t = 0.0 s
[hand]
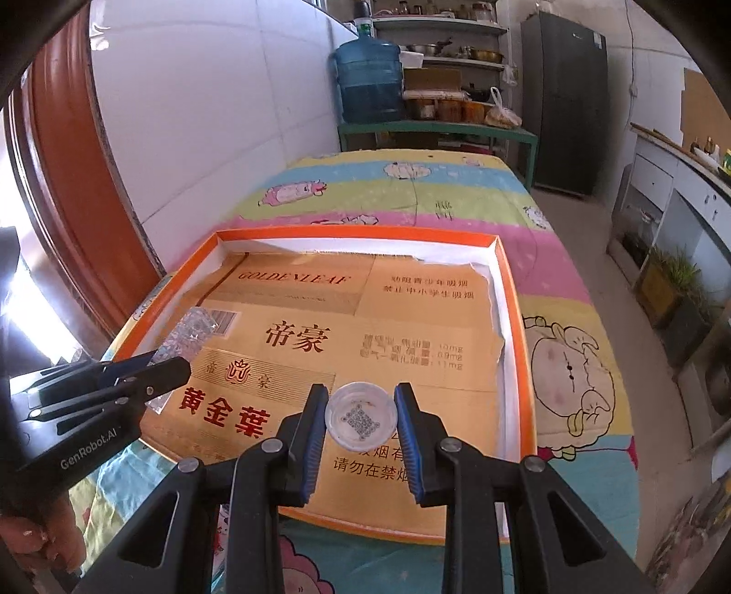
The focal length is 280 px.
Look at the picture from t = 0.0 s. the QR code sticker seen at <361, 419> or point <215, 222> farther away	Point <215, 222>
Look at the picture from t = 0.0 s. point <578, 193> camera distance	155.8 cm
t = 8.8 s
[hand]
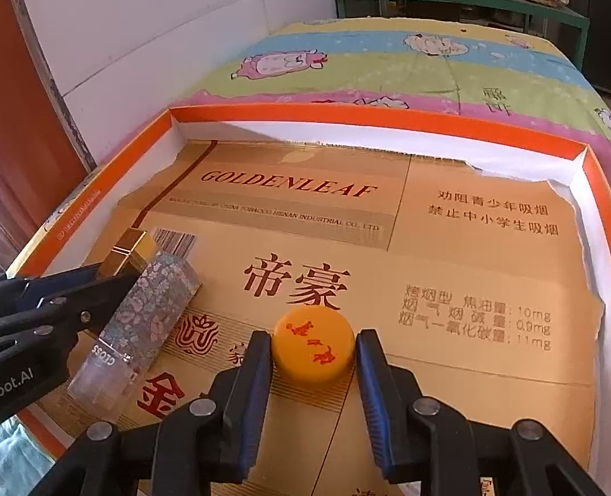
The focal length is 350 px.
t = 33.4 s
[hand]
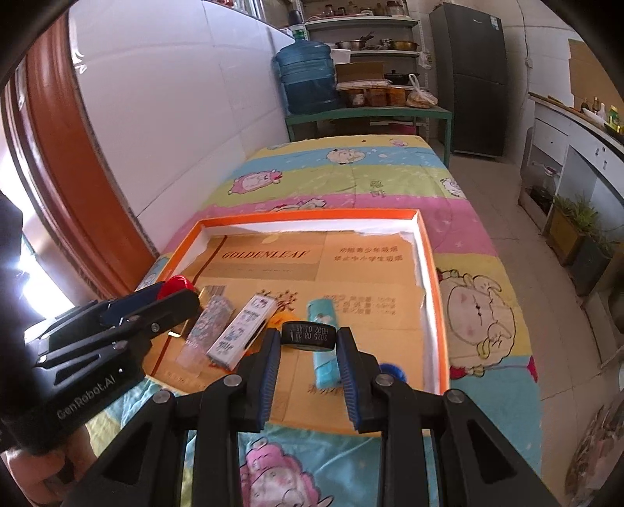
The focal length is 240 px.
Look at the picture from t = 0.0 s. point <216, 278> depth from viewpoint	26.8 cm
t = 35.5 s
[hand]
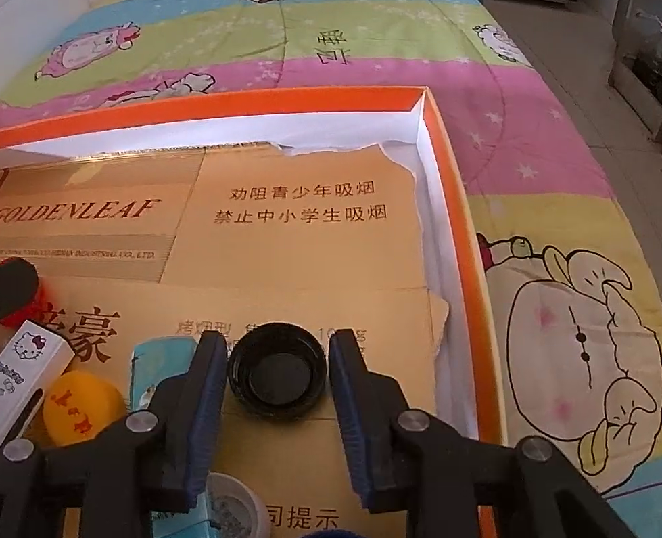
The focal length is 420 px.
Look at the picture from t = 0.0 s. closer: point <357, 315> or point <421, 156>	Point <357, 315>
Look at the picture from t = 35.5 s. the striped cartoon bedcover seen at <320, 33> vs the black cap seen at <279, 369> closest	The black cap
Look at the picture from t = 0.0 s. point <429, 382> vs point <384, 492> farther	Point <429, 382>
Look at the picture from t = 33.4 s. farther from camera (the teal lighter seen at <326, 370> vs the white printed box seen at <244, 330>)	The white printed box
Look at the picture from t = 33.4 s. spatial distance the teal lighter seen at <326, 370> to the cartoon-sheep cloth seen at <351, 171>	37.6 cm
